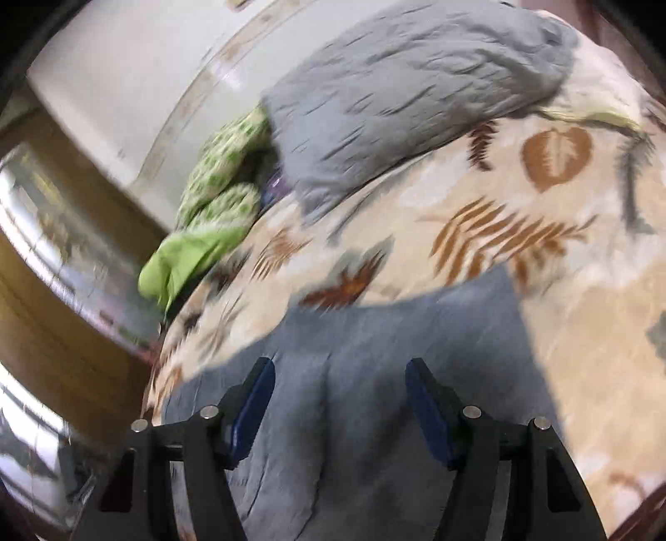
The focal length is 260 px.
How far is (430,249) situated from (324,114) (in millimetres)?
322

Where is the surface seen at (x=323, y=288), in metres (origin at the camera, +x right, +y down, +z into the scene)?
(-0.017, -0.006, 0.301)

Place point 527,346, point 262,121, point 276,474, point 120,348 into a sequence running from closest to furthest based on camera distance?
point 527,346, point 276,474, point 262,121, point 120,348

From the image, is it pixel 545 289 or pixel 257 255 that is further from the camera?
pixel 257 255

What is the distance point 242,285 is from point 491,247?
1.380 feet

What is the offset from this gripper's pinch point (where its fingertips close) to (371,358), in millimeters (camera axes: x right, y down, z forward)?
(22, 9, 44)

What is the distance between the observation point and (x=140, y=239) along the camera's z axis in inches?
35.81

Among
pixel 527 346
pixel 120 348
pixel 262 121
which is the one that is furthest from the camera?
pixel 120 348

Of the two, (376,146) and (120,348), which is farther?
(120,348)

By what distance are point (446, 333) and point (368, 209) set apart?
0.254 meters

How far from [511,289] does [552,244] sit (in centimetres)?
4.7

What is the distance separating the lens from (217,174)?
0.535 metres

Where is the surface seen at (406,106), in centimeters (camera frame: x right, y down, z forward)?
(9.9, -27.1, 28.8)

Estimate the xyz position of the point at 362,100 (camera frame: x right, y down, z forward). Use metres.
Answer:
(0.038, -0.302, 0.316)

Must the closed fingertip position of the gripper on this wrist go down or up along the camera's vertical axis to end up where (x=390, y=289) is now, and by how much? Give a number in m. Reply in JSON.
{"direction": "up", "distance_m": 0.040}

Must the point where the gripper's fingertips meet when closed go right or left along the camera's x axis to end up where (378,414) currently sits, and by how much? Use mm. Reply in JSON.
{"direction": "right", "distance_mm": 24}

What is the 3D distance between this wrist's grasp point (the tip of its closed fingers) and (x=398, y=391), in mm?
45

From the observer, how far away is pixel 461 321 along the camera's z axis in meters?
0.143

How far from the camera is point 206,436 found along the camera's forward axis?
0.061 metres

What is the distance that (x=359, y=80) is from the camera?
31.7 centimetres

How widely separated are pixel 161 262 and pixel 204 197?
20.2 cm

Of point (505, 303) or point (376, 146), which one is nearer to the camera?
point (505, 303)

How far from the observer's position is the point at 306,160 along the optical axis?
39.8 centimetres

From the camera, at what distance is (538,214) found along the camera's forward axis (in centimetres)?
16.5

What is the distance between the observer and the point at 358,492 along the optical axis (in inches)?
4.63

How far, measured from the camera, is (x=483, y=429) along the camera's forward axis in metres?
0.062

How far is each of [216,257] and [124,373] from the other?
69.9cm
